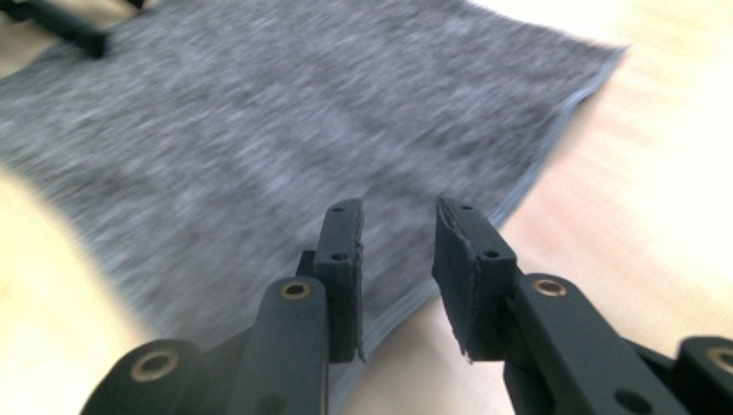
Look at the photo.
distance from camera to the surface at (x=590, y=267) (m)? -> 0.141m
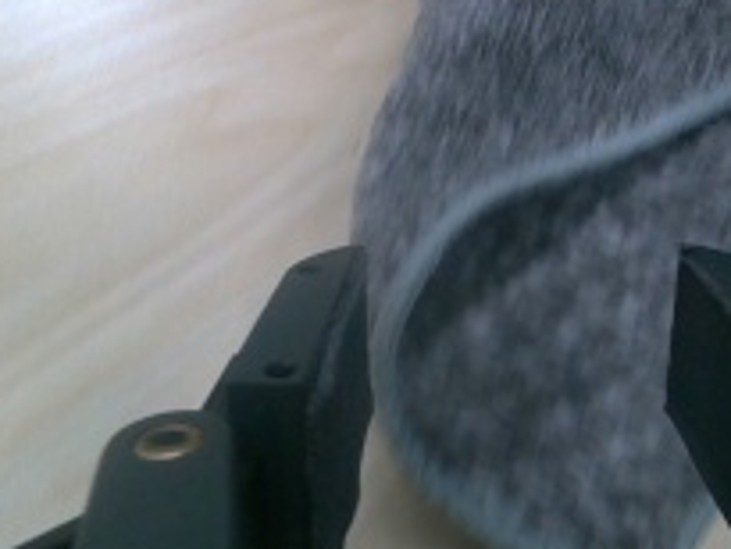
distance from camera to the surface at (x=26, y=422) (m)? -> 0.137m
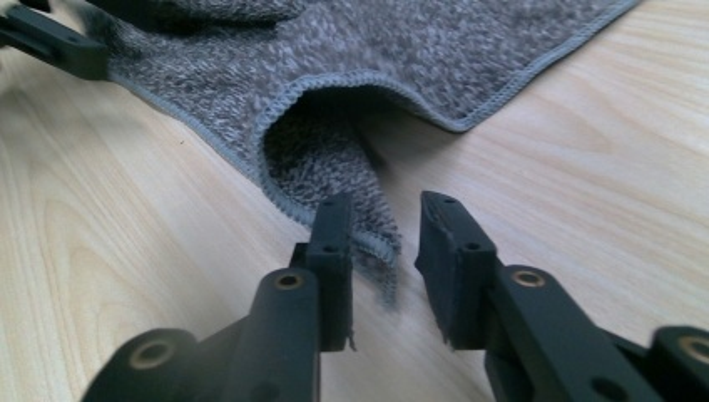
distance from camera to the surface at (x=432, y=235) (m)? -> 0.089m
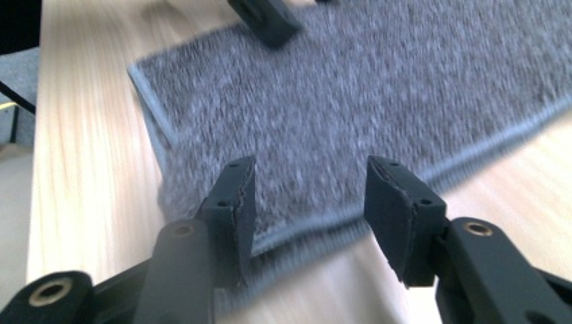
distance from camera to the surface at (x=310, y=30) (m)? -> 0.181m
